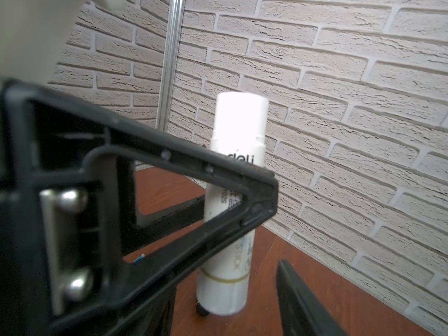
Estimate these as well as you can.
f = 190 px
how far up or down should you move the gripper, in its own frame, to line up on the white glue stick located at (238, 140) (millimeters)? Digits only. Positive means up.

61

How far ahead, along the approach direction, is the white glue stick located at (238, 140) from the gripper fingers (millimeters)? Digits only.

10

